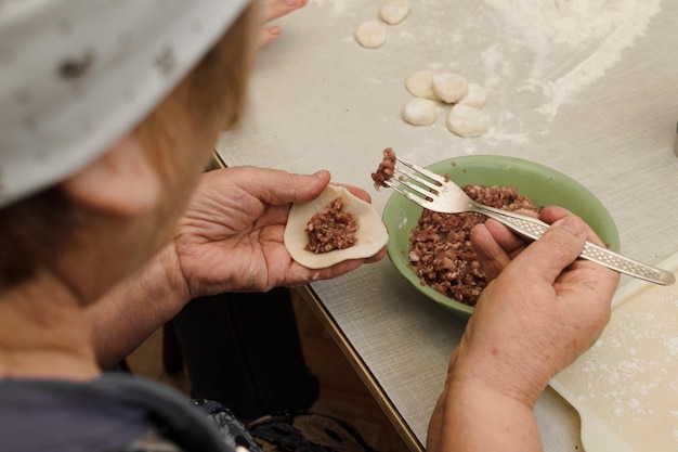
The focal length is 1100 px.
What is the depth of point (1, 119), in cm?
43.6
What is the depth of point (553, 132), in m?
0.866
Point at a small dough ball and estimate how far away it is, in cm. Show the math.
Pixel: (467, 121)
Endpoints: (448, 117), (489, 127)
Size in the image = √((489 - 448)² + (127 - 117)²) = 42 px
True size ≈ 3.2 cm
Depth = focal length × true size / size in the image = 1100 × 3.2 / 42 = 83.8 cm
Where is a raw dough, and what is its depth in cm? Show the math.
Pixel: (363, 234)
Endpoints: (284, 234), (385, 226)
Size in the image = √((385 - 284)² + (234 - 226)²) = 101 px
True size ≈ 7.0 cm
Depth = focal length × true size / size in the image = 1100 × 7.0 / 101 = 76.2 cm
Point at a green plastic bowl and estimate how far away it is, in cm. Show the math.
Pixel: (494, 175)
Endpoints: (390, 231), (585, 188)
Size in the image = √((585 - 390)² + (231 - 188)²) = 200 px
True size ≈ 13.9 cm
Depth = focal length × true size / size in the image = 1100 × 13.9 / 200 = 76.5 cm
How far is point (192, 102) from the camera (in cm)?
49.1
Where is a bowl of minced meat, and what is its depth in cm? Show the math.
Pixel: (448, 234)
Endpoints: (390, 258), (576, 182)
Size in the image = √((576 - 390)² + (258 - 182)²) = 201 px
True size ≈ 13.9 cm
Depth = focal length × true size / size in the image = 1100 × 13.9 / 201 = 76.1 cm
